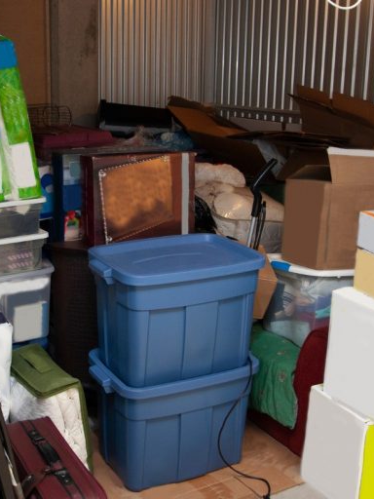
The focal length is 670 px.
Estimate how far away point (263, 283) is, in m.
2.809
